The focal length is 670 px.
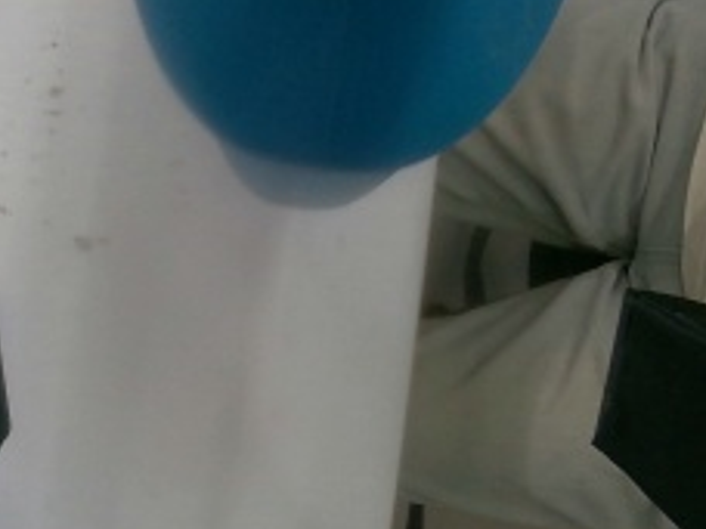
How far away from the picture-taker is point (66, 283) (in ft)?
1.014

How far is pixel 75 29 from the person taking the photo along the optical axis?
312 mm

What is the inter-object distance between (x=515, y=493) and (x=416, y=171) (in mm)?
254

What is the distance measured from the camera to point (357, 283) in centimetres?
32.5

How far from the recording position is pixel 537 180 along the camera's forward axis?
48.8cm

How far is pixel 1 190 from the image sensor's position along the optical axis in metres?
0.306

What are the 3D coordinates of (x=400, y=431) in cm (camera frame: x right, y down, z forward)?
(2.2, 8.0, 32.7)

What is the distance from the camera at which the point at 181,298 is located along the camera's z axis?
31.5 centimetres

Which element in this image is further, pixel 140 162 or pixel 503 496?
pixel 503 496

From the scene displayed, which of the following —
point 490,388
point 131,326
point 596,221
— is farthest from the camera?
point 596,221

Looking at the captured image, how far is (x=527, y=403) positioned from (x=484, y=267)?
0.391 meters

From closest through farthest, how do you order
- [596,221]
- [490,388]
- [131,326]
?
[131,326] → [490,388] → [596,221]

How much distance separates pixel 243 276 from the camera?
31.9cm

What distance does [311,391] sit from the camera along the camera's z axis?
32.2cm

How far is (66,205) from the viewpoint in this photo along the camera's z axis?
0.310 meters

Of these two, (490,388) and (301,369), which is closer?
(301,369)

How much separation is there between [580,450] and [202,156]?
12.08 inches

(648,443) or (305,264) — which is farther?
(305,264)

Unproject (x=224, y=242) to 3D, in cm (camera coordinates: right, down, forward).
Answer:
(-6.2, -1.0, 31.8)

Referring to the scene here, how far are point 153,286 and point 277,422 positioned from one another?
89 millimetres

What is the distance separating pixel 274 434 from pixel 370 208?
11.8 cm

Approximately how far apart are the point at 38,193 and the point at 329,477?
198mm

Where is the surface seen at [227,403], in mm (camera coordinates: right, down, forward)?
(-61, 67, 317)
